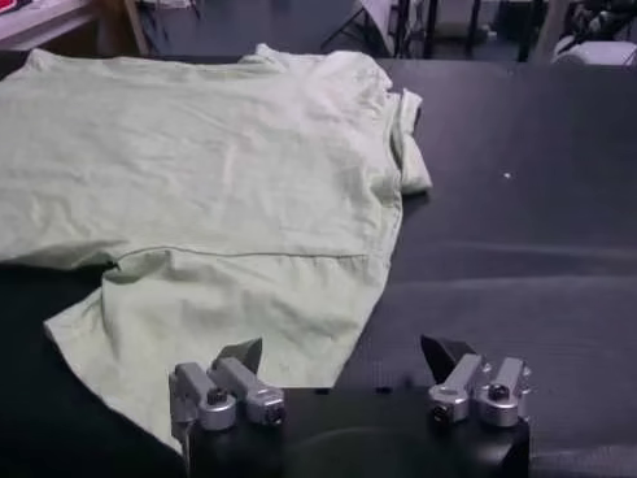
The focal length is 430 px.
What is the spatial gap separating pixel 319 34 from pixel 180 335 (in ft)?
12.22

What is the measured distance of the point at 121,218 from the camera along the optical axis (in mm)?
344

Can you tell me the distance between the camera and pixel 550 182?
0.39m

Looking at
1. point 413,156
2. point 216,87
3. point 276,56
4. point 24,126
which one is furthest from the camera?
point 276,56

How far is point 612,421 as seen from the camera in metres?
0.22

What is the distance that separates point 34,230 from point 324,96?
337mm

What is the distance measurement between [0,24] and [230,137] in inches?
29.93

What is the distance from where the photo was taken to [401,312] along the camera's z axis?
277 mm

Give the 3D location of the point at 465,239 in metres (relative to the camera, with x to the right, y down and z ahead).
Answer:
(0.114, 0.001, 0.330)

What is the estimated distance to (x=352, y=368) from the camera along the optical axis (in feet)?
0.81

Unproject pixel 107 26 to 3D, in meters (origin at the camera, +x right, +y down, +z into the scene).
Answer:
(-0.594, -0.596, 1.204)

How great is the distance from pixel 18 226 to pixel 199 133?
0.19m

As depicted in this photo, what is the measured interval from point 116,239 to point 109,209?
46 mm

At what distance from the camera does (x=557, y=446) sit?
0.689ft

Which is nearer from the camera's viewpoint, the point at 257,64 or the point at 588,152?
the point at 588,152

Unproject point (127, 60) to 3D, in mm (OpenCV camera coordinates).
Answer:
(-282, -263, 633)

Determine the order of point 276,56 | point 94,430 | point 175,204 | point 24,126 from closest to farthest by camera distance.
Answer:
point 94,430, point 175,204, point 24,126, point 276,56

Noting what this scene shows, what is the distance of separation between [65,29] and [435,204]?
1.08m

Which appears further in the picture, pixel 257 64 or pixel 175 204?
pixel 257 64

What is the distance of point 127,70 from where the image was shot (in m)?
0.60

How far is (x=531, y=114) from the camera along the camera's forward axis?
49.2cm

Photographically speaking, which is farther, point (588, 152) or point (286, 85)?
point (286, 85)

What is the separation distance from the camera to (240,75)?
1.897ft
